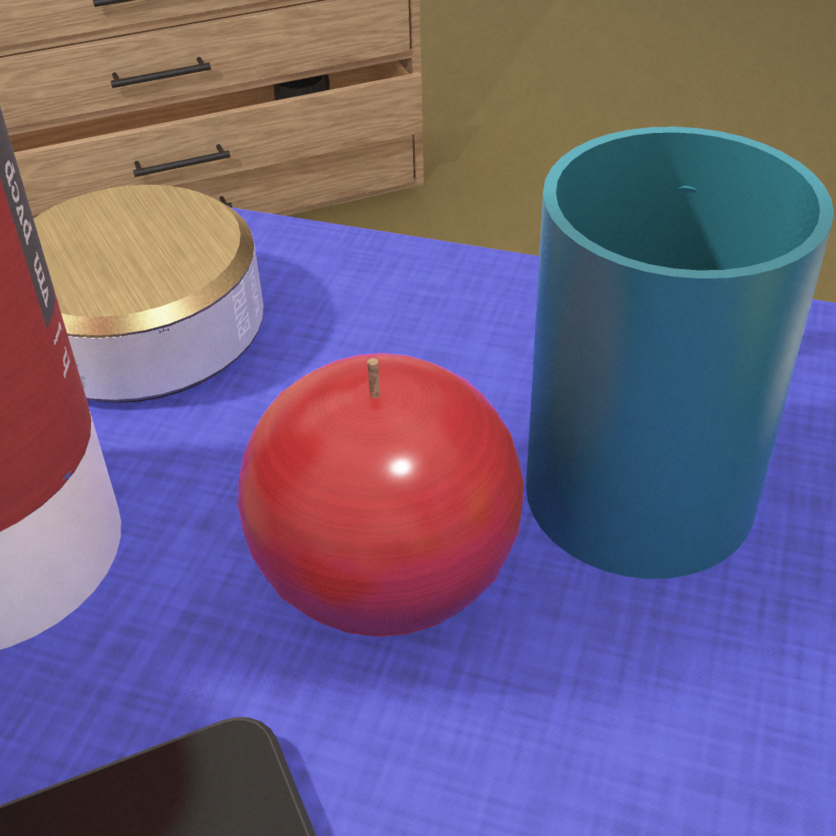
How far off is the mug located at 666,344 from the can located at 151,288 (centimetres)?
Answer:
About 17.3 cm, straight-line.
How far does the mug extend at its longest (centimetres)?
Answer:
11.9 cm, roughly.
I'm about to grab the mug. How wide is it (centimetres)?
Answer:
About 6.4 cm.
ok so the can and the mug, which one is further away from the camera in this shot
Answer:
My answer is the can.
